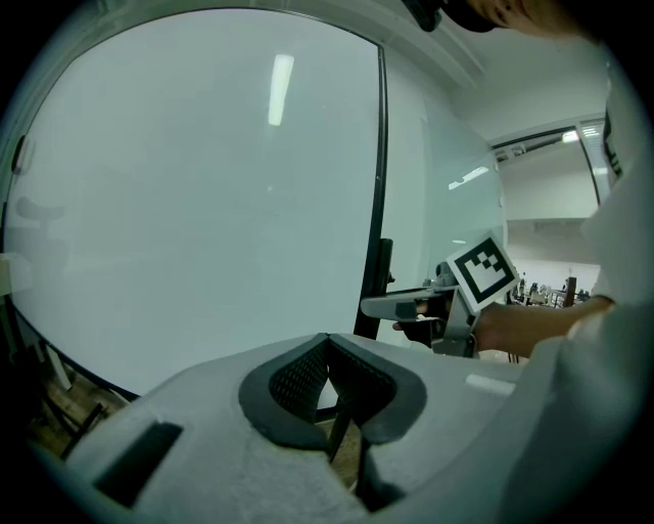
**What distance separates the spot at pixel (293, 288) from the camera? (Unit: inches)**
7

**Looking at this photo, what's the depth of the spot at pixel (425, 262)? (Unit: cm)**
86

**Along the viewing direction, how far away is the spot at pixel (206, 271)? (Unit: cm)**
15

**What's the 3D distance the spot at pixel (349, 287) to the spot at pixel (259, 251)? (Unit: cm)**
13

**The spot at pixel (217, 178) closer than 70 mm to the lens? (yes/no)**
No.

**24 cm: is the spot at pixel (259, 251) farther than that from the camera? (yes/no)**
No.

